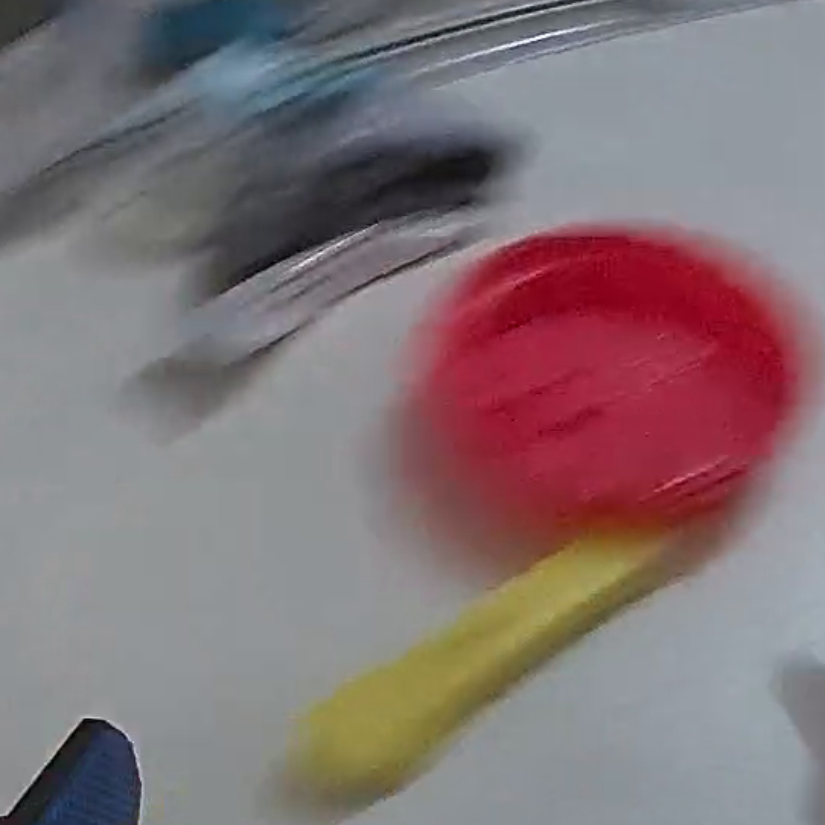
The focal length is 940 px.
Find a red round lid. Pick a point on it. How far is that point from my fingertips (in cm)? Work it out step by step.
Where the fingertips would meet: pixel (485, 716), depth ≈ 13.1 cm
Red round lid: pixel (603, 378), depth ≈ 20.5 cm
Ahead = object depth - fingertip depth = 20.5 - 13.1 = 7.4 cm
Right of the fingertips ≈ 2.6 cm
Down from the fingertips ≈ -5.6 cm
Total distance = √(ahead² + right² + down²) = √(7.4² + 2.6² + (-5.6)²) = 9.6 cm
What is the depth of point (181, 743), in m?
0.166
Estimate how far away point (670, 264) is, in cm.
20.9
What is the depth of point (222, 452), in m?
0.213
